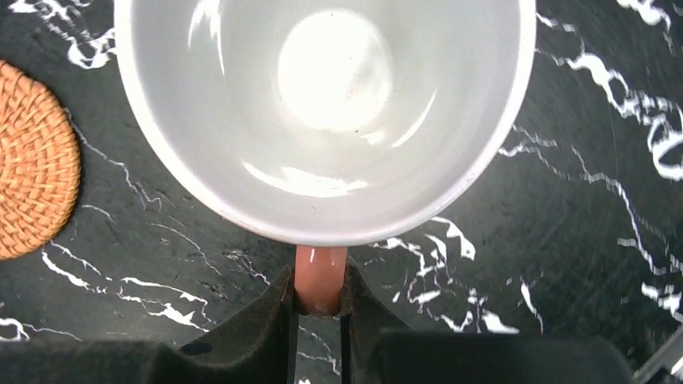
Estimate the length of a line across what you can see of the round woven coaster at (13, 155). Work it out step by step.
Real size ≈ 8.8 cm
Opposite edges: (13, 67), (13, 257)
Size in the image = 257 − 67 = 190 px
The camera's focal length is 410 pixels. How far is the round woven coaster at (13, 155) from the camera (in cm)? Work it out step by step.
Distance = focal length × real size / size in the image = 410 × 8.8 / 190 = 19.0 cm
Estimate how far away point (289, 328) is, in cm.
11.1
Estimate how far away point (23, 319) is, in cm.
20.7
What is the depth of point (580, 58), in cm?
19.1
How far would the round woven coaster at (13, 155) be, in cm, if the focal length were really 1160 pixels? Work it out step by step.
Distance = focal length × real size / size in the image = 1160 × 8.8 / 190 = 53.7 cm
